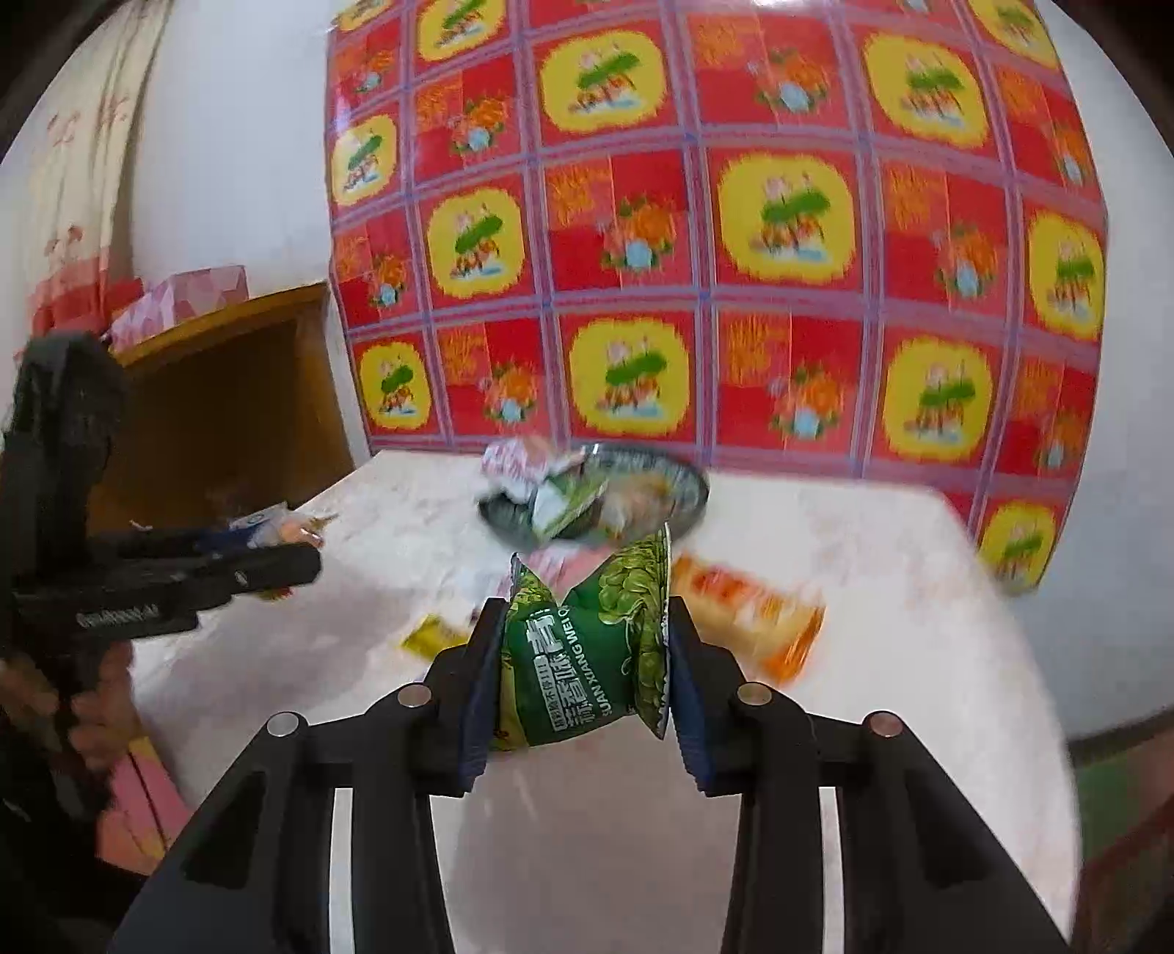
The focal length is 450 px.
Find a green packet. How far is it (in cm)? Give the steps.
Location: (588, 660)
Edges: (504, 636), (667, 638)
Span in the image = sqrt((667 - 504)^2 + (638 - 636)^2) = 163 px
Actual span ≈ 3.7 cm
Depth = focal length * actual span / span in the image = 450 * 3.7 / 163 = 10.2 cm
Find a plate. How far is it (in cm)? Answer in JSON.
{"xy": [507, 518], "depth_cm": 32.2}
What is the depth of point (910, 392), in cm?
31.6
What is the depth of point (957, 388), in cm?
29.4
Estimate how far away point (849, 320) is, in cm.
31.2
